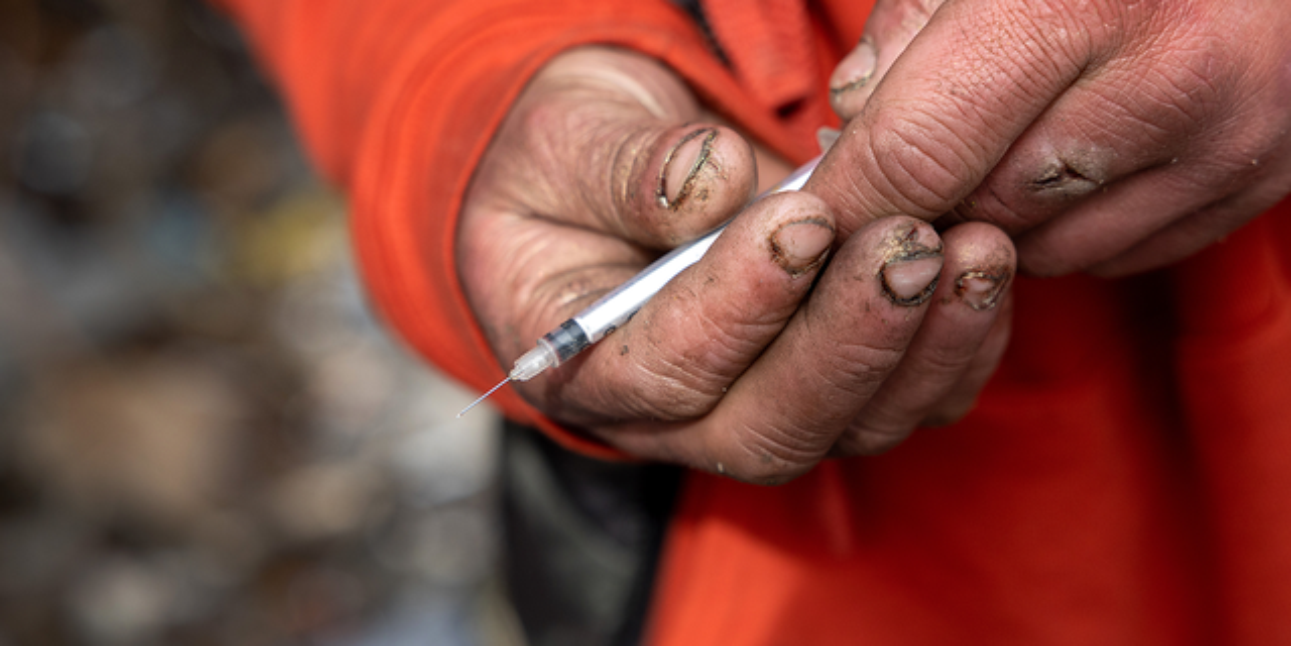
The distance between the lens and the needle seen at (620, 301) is 18.5 centimeters.
